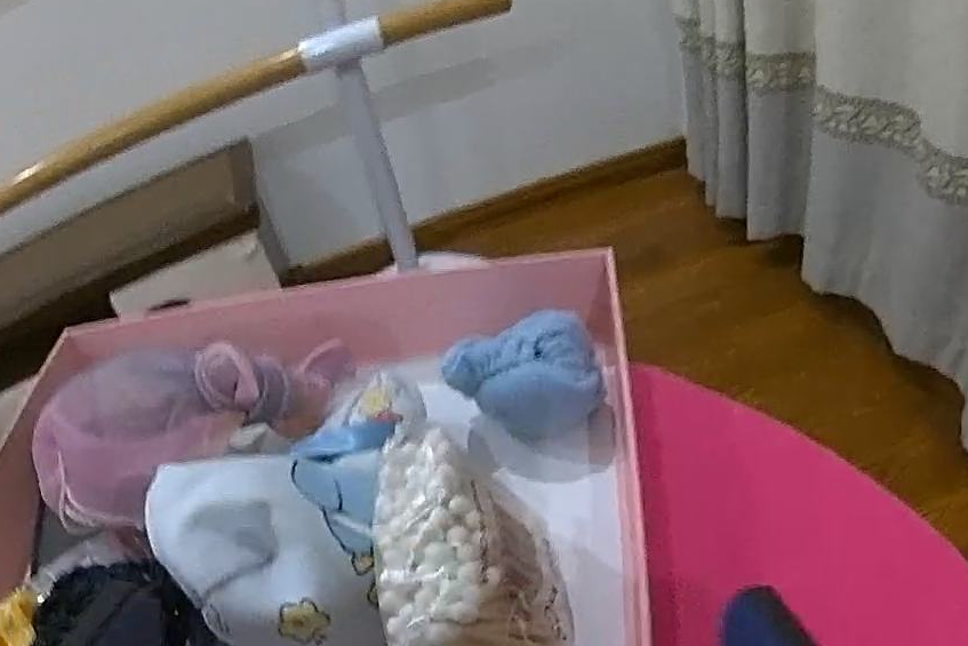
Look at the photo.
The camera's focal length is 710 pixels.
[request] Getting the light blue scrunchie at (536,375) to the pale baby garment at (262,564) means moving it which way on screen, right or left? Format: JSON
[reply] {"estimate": "left"}
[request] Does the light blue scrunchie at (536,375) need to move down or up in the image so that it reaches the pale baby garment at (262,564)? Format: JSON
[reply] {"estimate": "down"}
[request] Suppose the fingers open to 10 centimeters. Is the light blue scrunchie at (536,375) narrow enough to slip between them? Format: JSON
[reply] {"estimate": true}
